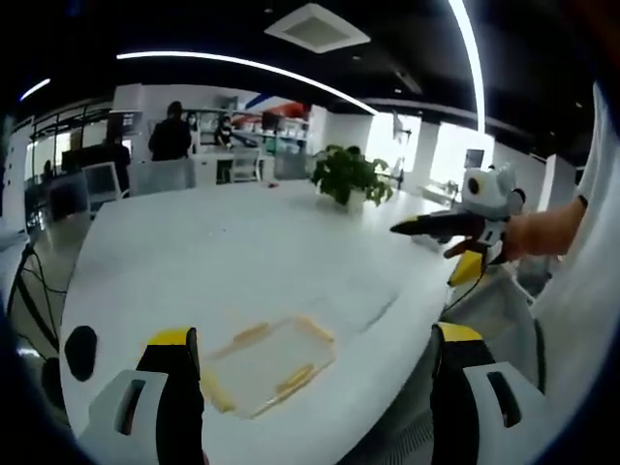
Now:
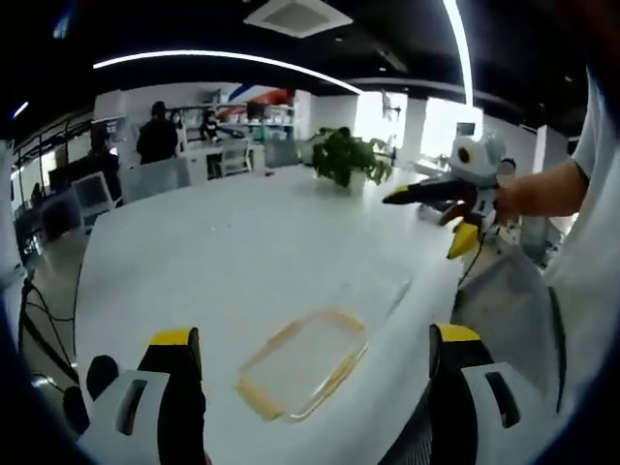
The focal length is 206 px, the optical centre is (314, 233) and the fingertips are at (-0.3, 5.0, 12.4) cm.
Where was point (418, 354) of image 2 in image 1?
[388, 370]
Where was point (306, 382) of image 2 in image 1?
[263, 383]
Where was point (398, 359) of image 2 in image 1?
[365, 374]
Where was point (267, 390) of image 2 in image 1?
[225, 384]
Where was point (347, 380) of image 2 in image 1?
[304, 388]
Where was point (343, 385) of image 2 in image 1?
[299, 392]
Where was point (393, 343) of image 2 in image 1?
[362, 358]
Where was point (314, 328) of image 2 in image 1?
[284, 334]
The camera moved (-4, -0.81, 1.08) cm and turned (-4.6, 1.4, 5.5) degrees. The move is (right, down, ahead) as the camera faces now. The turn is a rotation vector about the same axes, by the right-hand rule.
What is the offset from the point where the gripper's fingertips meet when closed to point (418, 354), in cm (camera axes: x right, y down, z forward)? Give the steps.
Same point in image 1: (388, 370)
Lens distortion: too large to triangulate
Depth by eye ≈ 24.9 cm
Right of the camera ≈ 16.0 cm
Down from the camera ≈ 18.6 cm
Offset = (right, down, depth) − fingertips = (16.0, 18.6, 24.9) − (-0.3, 5.0, 12.4) = (16.3, 13.6, 12.5) cm
Between the fingers? no
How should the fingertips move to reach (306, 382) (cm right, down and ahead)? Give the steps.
Same point in image 1: (263, 383)
Lens distortion: too large to triangulate
Depth by eye ≈ 21.4 cm
Right of the camera ≈ -1.1 cm
Down from the camera ≈ 19.1 cm
Offset = (right, down, depth) − fingertips = (-1.1, 19.1, 21.4) − (-0.3, 5.0, 12.4) = (-0.8, 14.1, 9.0) cm
Between the fingers? no
